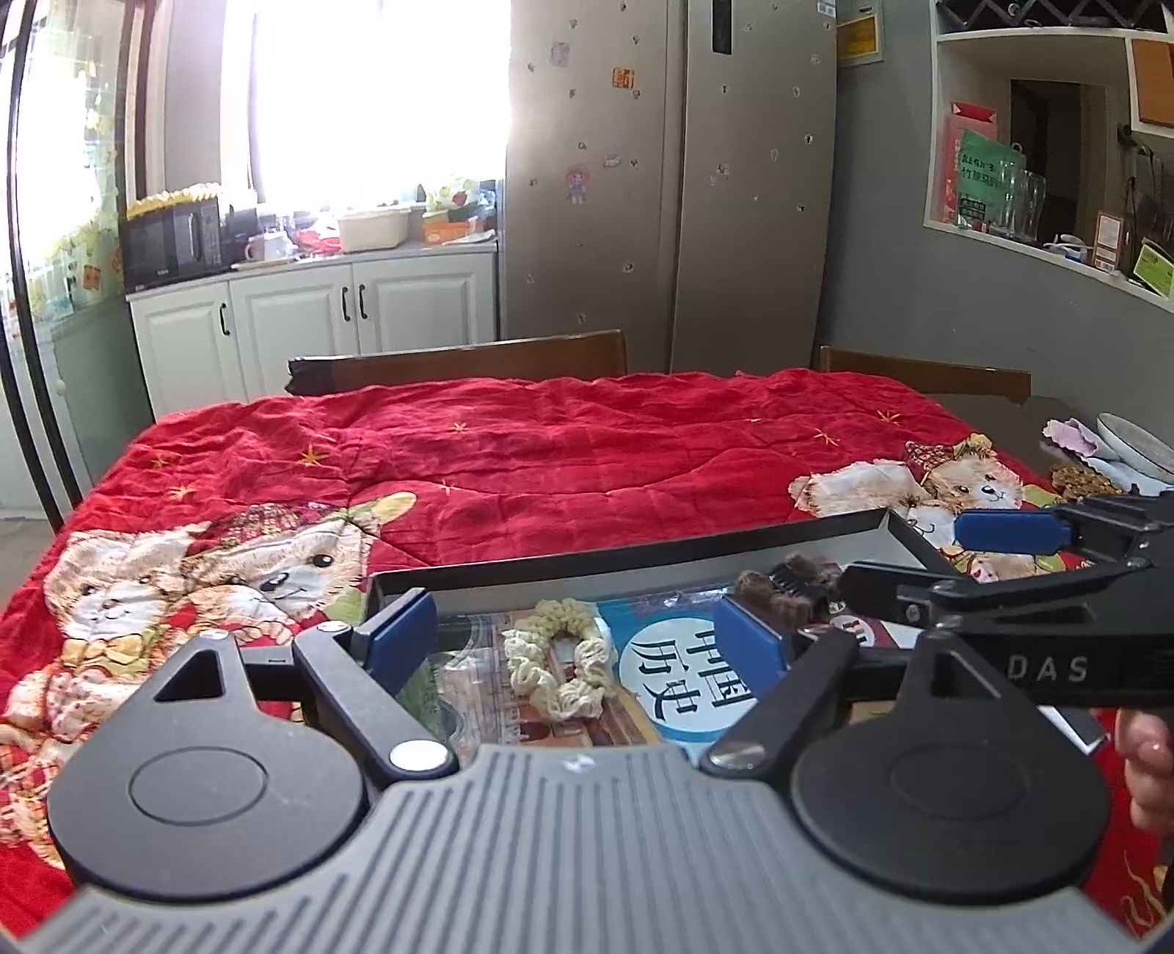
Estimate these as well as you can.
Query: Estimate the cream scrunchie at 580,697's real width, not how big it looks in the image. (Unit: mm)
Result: approx. 45 mm
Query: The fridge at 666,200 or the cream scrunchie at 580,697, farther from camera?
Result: the fridge
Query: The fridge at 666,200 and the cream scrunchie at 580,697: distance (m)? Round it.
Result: approx. 1.31 m
